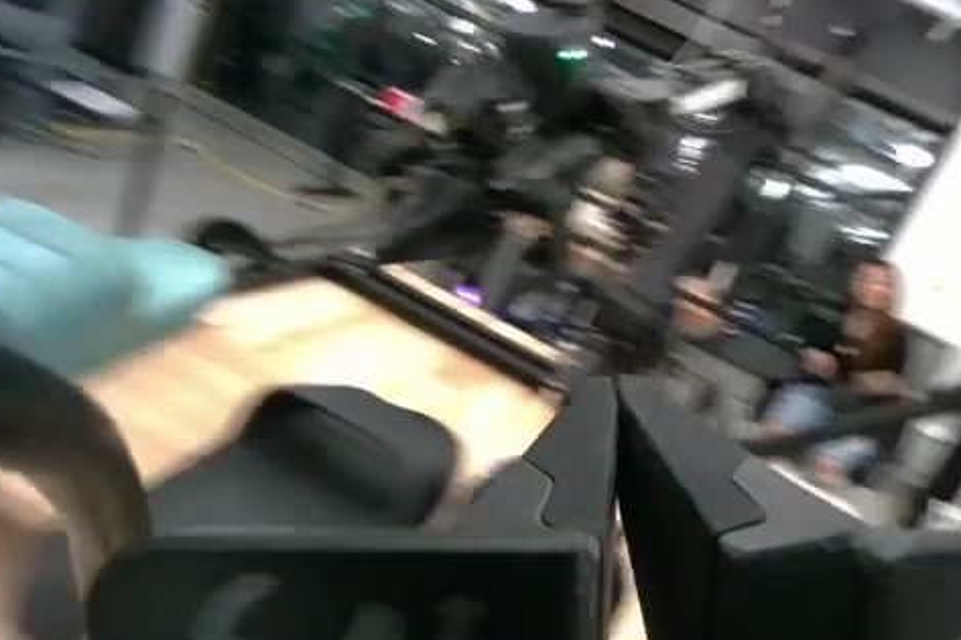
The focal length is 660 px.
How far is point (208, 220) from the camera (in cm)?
69.1
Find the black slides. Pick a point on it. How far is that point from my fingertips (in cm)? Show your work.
Where the fingertips would meet: at (620, 405), depth ≈ 11.0 cm
Black slides: at (344, 450), depth ≈ 32.6 cm
Forward = object depth − fingertip depth = 32.6 − 11.0 = 21.6 cm
Right of the fingertips ≈ -11.7 cm
Down from the fingertips ≈ 6.0 cm
Distance = √(forward² + right² + down²) = √(21.6² + (-11.7)² + 6.0²) = 25.3 cm
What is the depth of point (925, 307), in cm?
412.7
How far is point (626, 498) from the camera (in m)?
0.090
